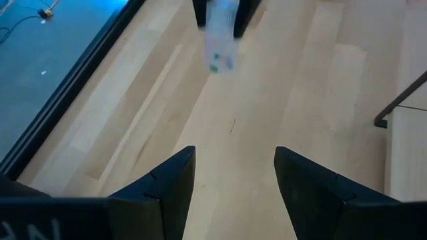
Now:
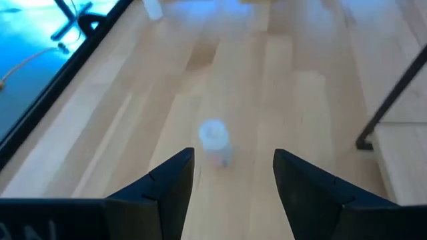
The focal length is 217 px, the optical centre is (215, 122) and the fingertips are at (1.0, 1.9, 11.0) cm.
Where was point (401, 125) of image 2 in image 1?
[418, 112]
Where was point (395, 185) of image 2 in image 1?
[394, 163]
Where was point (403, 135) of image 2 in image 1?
[417, 120]
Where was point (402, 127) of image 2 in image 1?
[419, 114]
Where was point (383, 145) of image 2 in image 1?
[395, 127]
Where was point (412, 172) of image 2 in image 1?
[413, 153]
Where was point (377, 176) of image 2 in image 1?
[382, 151]
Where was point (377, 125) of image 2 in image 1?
[395, 108]
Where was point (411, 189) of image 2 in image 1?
[406, 167]
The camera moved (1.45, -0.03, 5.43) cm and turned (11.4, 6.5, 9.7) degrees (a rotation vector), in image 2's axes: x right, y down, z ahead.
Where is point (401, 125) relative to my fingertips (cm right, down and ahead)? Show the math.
In image 1: (418, 112)
Lens distortion: small
Corrected for the turn = (418, 112) rotated by (-11.4, -6.5, -9.7) degrees = (375, 125)
Shift in x = 375 - 401 = -26 px
Pixels from centre = 375 - 215 = 160 px
Depth = (focal length * move right - pixels from centre * move ahead) / shift = (217 * 1.45 - 160 * 5.43) / (-26) = (314.65 - 868.8) / (-26) = -554.15 / (-26) = 21.3 cm
Right of the camera: about 18.5 cm
Down from the camera: about 0.4 cm
From the fingertips = (right, down, depth) - fingertips = (18.5, 0.4, 21.3) - (1.0, 1.9, 11.0) = (17.5, -1.5, 10.3) cm
Between the fingers? no
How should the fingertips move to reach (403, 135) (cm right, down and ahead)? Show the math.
In image 1: (417, 120)
Lens distortion: small
Corrected for the turn = (417, 120) rotated by (-11.4, -6.5, -9.7) degrees = (376, 132)
Shift in x = 376 - 403 = -27 px
Pixels from centre = 376 - 215 = 161 px
Depth = (focal length * move right - pixels from centre * move ahead) / shift = (217 * 1.45 - 161 * 5.43) / (-27) = (314.65 - 874.23) / (-27) = -559.58 / (-27) = 20.7 cm
Right of the camera: about 18.2 cm
Down from the camera: about 1.3 cm
From the fingertips = (right, down, depth) - fingertips = (18.2, 1.3, 20.7) - (1.0, 1.9, 11.0) = (17.2, -0.6, 9.7) cm
Between the fingers? no
